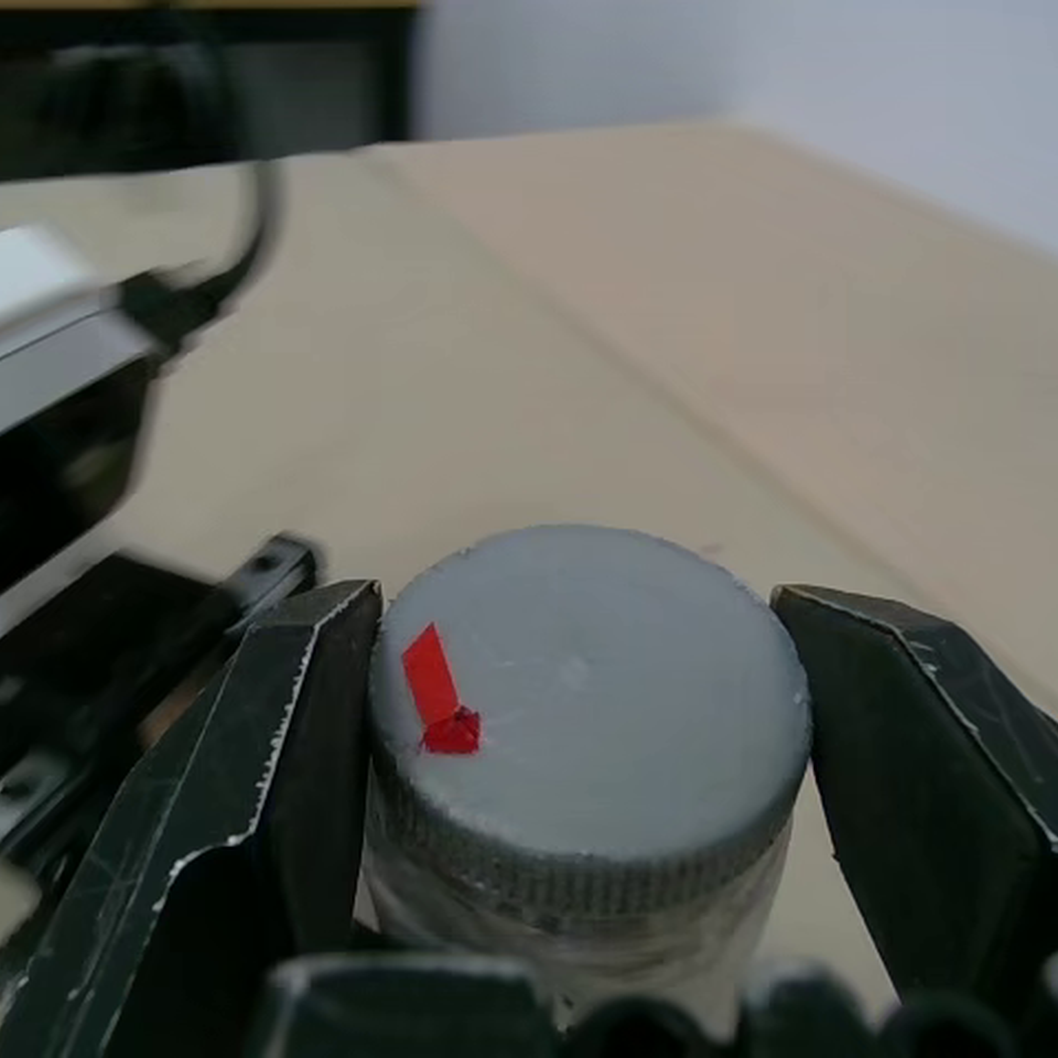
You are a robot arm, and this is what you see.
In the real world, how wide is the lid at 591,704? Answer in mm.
Roughly 43 millimeters
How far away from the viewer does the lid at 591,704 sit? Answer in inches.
Roughly 3.4 inches
